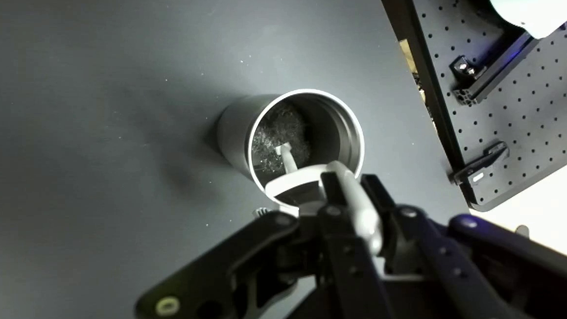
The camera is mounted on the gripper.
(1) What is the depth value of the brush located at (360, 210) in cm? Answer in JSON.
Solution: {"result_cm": 13.2}
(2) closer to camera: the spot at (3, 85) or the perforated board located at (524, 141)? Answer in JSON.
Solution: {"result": "spot at (3, 85)"}
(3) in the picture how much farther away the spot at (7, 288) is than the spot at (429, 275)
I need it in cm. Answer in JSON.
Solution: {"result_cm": 33.1}
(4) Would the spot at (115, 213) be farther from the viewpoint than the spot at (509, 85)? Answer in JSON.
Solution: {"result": false}
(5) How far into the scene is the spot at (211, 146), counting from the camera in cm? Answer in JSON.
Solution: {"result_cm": 46.1}
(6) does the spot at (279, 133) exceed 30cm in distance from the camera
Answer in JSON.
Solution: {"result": true}
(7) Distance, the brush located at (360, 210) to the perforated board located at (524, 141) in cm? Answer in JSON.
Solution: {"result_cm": 58.2}
